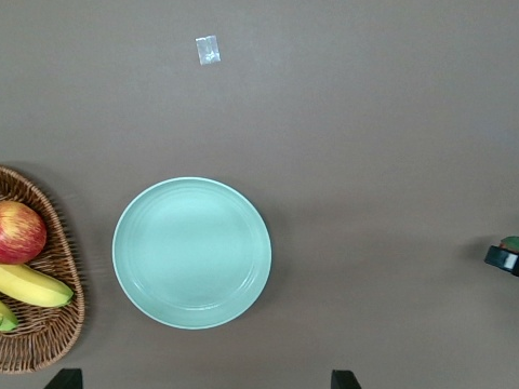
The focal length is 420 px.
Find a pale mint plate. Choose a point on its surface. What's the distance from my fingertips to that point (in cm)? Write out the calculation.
Where the fingertips would meet: pixel (208, 379), depth ≈ 16.4 cm
Pale mint plate: pixel (191, 242), depth ≈ 53.8 cm
Ahead = object depth - fingertip depth = 53.8 - 16.4 = 37.4 cm
Right of the fingertips ≈ -4.5 cm
Down from the fingertips ≈ -3.4 cm
Straight-line distance = sqrt(ahead^2 + right^2 + down^2) = sqrt(37.4^2 + (-4.5)^2 + (-3.4)^2) = 37.8 cm
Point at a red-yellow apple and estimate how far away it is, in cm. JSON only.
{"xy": [9, 235], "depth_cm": 46.2}
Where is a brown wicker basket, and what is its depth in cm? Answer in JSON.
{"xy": [48, 332], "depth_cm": 55.5}
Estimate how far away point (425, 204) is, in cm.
53.2
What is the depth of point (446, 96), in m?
0.503
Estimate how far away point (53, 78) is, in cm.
49.9
